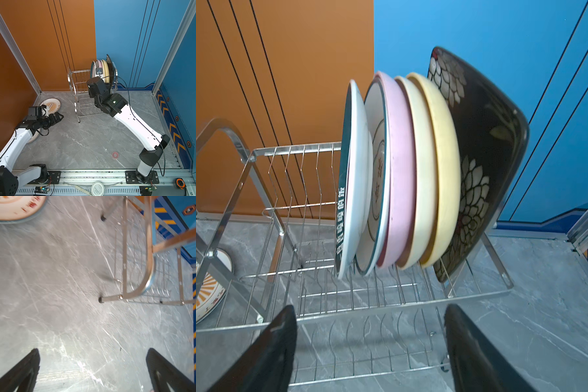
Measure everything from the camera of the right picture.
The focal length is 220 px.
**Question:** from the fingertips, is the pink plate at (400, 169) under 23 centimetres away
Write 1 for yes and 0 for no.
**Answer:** 1

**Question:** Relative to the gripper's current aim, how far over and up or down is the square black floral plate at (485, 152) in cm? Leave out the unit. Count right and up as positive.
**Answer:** [10.4, 2.8]

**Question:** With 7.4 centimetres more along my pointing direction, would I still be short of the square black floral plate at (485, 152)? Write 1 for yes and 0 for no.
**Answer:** 1

